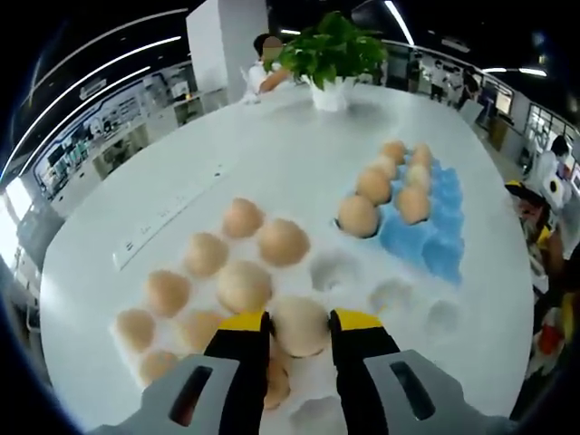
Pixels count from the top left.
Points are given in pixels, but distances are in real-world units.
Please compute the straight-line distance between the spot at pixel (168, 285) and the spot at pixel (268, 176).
About 22.7 centimeters.
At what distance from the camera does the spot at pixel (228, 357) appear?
About 6.2 centimeters.
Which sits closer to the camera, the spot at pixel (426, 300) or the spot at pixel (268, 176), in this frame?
The spot at pixel (426, 300).
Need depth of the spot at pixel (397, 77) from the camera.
About 412.5 centimeters.
